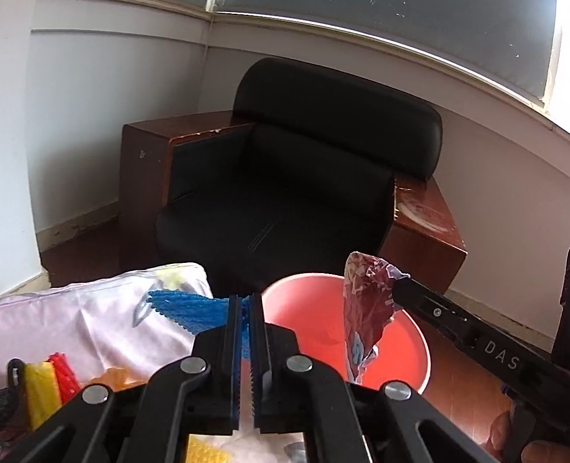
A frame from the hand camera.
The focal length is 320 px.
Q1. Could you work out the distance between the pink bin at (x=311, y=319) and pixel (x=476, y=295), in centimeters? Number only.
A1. 126.3

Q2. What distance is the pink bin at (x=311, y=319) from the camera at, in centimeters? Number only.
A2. 46.4

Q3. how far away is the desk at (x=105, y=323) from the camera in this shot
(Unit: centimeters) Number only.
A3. 29.4

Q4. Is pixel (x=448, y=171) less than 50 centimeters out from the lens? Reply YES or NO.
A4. NO

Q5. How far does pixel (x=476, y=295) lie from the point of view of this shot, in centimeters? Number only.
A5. 132.1

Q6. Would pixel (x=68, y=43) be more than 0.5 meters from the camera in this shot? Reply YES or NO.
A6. YES

